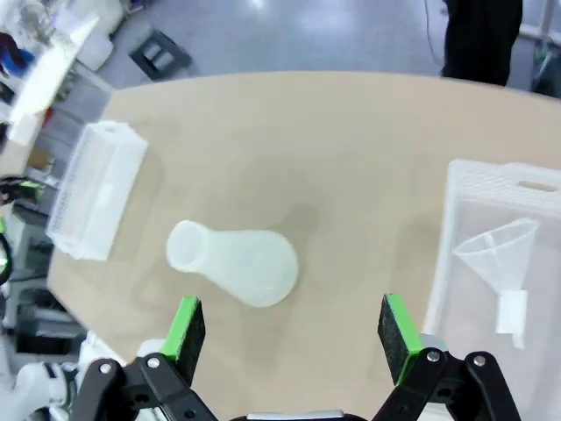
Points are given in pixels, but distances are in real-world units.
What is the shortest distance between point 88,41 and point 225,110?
3.229 m

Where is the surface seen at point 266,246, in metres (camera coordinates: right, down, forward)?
(-0.019, 0.036, 0.373)

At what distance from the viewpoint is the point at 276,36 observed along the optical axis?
5.936ft

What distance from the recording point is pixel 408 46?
1.385 metres

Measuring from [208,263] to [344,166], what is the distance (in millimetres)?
234

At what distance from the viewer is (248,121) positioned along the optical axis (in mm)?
522

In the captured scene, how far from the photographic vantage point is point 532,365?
249 millimetres

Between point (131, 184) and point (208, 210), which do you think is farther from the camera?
point (131, 184)

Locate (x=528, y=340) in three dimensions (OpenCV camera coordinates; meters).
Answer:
(0.279, 0.142, 0.262)

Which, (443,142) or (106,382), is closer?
(106,382)

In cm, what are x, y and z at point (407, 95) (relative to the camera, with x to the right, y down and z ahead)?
(18.2, -17.7, 41.6)

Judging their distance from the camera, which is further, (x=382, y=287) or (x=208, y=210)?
(x=208, y=210)

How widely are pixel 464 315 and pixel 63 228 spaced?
82.2 cm

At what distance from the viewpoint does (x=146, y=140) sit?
633 millimetres

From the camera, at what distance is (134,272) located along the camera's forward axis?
0.546 meters

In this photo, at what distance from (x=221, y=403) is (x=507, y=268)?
42.4 centimetres

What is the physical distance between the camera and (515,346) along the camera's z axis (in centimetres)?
26.7

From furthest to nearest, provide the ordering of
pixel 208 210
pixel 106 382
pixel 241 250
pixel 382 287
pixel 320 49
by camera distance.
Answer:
1. pixel 320 49
2. pixel 208 210
3. pixel 382 287
4. pixel 241 250
5. pixel 106 382

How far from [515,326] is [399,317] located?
0.938 feet

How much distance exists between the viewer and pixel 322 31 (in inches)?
65.33

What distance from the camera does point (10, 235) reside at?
1.340 metres

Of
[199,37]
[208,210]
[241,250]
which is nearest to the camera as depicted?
[241,250]

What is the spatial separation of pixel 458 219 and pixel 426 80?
0.719 feet
